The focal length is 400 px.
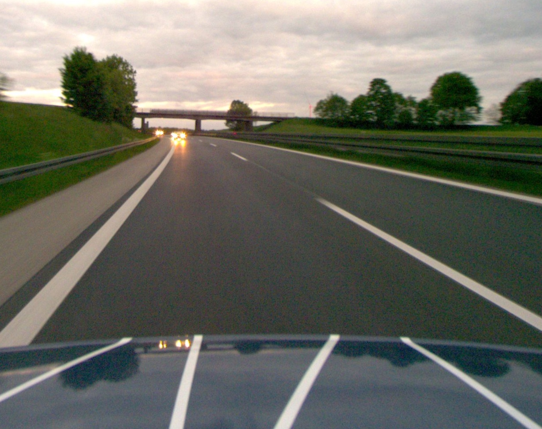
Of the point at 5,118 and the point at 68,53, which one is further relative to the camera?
the point at 68,53

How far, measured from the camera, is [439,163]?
1296cm

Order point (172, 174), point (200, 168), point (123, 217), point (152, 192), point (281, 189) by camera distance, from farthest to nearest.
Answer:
point (200, 168), point (172, 174), point (281, 189), point (152, 192), point (123, 217)

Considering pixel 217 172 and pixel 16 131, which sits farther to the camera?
pixel 16 131

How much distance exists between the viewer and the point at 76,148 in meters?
22.2

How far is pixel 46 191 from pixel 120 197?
212 cm

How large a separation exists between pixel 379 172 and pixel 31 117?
68.6 feet

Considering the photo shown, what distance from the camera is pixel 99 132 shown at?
111 ft

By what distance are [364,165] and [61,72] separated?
122 feet

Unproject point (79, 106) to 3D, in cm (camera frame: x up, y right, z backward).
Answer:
(1151, -2127, -4049)

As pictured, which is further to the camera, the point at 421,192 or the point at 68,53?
the point at 68,53

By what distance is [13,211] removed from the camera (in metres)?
7.65

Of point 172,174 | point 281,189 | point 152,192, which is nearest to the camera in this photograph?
point 152,192

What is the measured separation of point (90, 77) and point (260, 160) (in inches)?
1140

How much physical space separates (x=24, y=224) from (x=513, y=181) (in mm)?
11410

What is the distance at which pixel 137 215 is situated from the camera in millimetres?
7797

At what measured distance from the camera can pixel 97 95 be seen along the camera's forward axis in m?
41.0

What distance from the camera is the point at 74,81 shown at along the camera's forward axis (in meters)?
39.1

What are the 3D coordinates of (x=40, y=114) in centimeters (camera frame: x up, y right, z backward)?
(667, -1610, -2517)

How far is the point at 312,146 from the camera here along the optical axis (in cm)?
2975

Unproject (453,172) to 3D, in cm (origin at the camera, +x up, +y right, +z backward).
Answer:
(137, 544, -1361)

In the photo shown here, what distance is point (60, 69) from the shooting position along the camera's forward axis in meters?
39.2

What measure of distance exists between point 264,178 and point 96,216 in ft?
22.5
